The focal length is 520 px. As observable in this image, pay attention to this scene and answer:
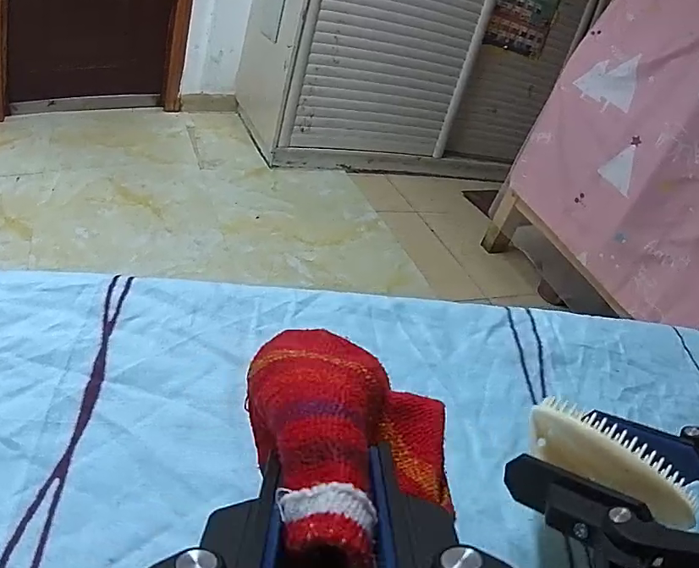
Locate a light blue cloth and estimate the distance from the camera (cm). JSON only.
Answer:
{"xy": [3, 420], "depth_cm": 15.7}

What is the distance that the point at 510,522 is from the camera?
0.184 m

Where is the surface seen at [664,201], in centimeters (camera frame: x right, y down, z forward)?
(90.4, -25.5, 128.8)

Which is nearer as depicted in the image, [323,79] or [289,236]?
[289,236]

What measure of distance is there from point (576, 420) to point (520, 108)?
248.8 cm

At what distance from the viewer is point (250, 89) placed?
215.2 cm

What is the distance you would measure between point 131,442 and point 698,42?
1.688 metres

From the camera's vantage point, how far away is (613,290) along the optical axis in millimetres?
1431

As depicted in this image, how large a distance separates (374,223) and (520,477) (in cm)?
172.4

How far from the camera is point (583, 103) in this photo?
1.493m

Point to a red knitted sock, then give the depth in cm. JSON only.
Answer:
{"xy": [320, 436], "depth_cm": 9.9}

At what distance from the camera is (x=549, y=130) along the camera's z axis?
5.275 feet

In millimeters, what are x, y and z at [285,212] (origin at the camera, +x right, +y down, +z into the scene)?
(-217, -246, 1770)

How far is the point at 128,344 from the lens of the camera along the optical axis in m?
0.203

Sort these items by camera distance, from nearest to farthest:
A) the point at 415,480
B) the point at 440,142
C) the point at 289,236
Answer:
the point at 415,480
the point at 289,236
the point at 440,142

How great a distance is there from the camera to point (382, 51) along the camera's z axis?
1851 mm

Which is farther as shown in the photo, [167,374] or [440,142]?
[440,142]

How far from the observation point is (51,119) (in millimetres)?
1964

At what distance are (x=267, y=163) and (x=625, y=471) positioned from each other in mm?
2006

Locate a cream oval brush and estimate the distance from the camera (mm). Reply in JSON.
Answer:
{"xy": [613, 465], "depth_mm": 144}
